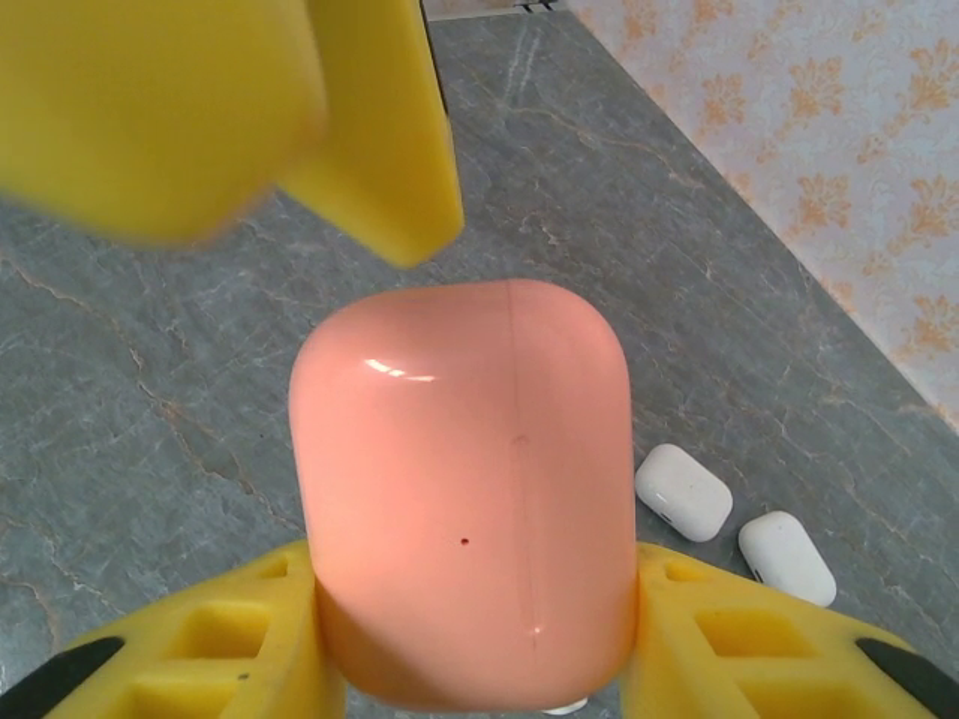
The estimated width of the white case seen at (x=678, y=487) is 0.06 meters.
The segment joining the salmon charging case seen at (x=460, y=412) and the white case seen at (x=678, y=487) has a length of 0.32 meters.
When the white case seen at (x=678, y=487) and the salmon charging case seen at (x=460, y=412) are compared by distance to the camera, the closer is the salmon charging case.
